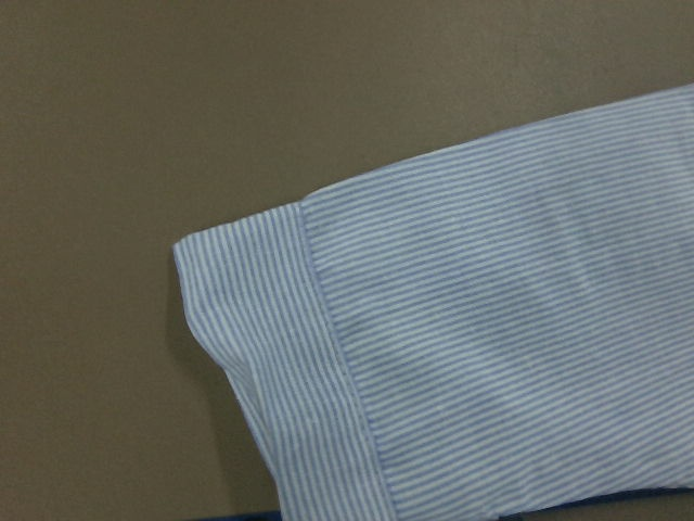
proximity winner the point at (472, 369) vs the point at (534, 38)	the point at (472, 369)
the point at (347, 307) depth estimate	16.8 centimetres
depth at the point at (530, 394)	17.6 centimetres
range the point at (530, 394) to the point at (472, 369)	2.3 centimetres
